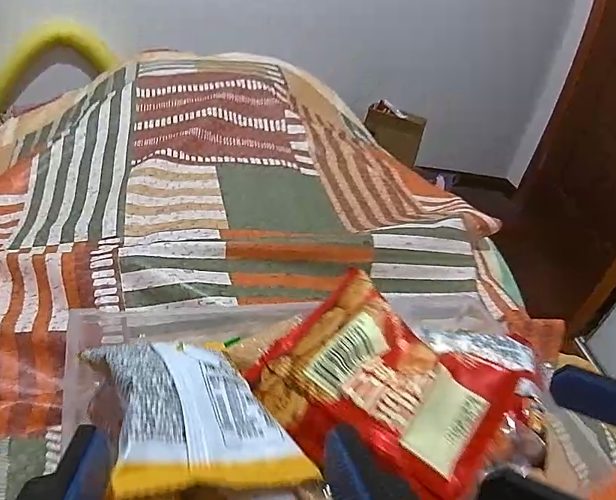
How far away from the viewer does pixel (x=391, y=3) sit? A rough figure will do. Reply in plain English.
The depth is 149 cm.

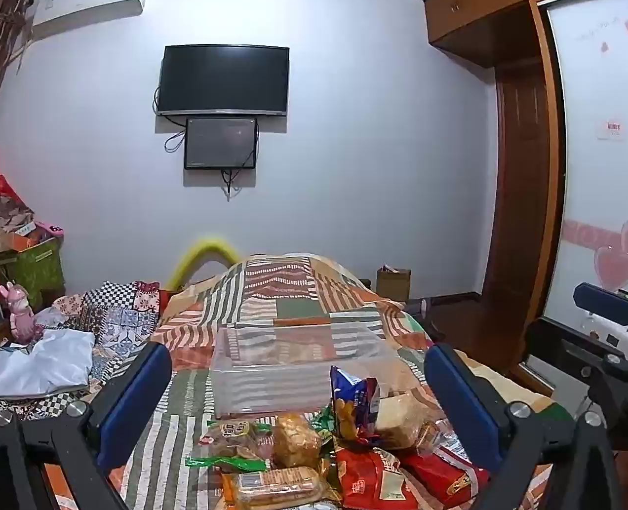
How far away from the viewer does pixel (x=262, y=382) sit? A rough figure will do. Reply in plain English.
The depth is 36 cm.

